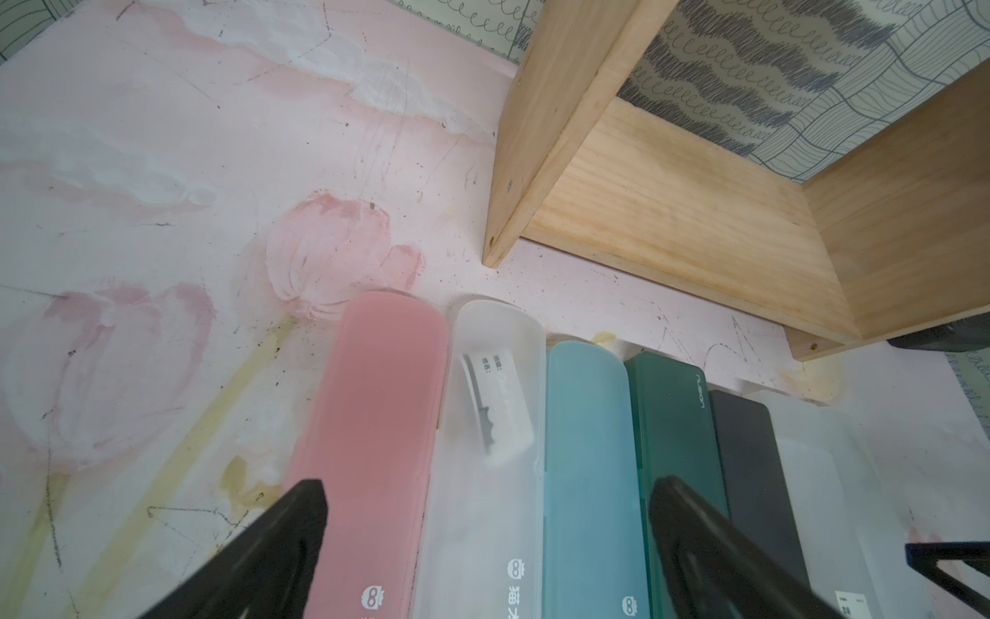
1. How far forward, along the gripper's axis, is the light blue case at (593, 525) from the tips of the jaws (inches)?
3.3 in
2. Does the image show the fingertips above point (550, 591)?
Yes
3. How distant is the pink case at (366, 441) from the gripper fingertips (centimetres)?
13.6 cm
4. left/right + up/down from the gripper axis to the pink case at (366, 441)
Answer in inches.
2.9 in to the left / 3.0 in down
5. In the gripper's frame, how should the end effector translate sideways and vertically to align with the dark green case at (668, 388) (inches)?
6.0 in to the right / 4.2 in down
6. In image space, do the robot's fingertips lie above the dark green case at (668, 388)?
No
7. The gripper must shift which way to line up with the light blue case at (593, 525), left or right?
Right
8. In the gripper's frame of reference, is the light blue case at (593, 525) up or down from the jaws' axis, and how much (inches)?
5.7 in down
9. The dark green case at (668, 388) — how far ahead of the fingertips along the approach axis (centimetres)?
16.8 cm
